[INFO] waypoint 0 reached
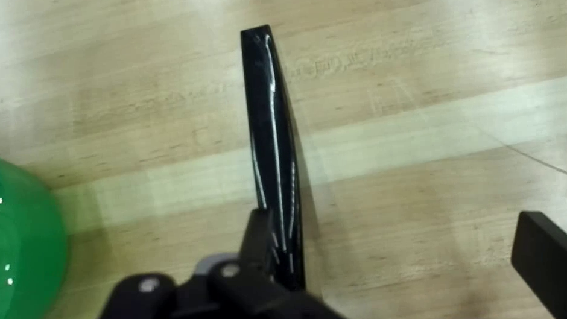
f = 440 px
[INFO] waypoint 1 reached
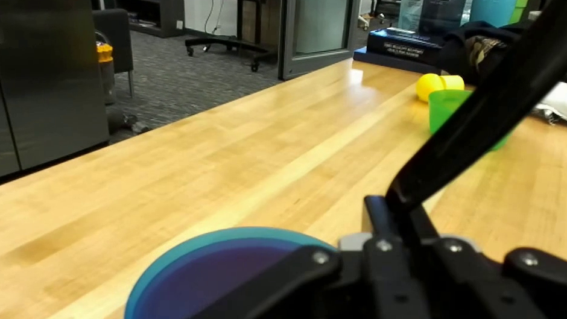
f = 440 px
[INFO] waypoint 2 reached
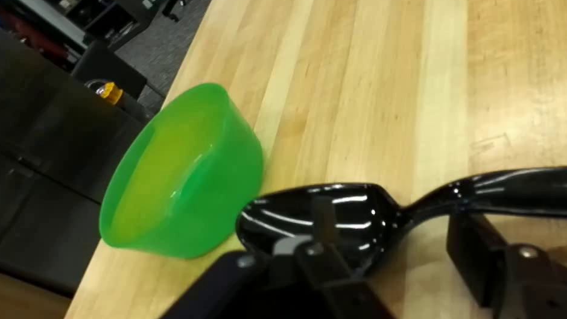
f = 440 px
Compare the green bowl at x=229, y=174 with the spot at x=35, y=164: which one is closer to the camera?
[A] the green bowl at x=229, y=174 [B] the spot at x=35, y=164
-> A
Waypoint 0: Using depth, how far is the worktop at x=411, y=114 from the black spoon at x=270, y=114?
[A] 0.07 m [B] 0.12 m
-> A
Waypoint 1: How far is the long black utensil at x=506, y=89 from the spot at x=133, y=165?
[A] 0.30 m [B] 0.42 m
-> B
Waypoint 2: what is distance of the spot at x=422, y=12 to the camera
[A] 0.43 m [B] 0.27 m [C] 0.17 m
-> B
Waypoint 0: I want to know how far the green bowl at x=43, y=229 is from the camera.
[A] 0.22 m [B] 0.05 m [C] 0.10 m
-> A
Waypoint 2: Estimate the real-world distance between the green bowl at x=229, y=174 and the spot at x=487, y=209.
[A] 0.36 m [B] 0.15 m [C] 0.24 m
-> B
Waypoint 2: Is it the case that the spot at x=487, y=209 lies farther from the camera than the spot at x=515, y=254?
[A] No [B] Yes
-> B
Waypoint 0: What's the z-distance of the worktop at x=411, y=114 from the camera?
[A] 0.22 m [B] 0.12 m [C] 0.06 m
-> A
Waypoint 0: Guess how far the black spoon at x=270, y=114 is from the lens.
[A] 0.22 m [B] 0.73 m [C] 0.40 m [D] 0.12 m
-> A
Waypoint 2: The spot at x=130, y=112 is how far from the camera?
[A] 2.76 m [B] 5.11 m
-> A
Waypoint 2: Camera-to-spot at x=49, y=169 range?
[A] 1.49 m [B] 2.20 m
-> B
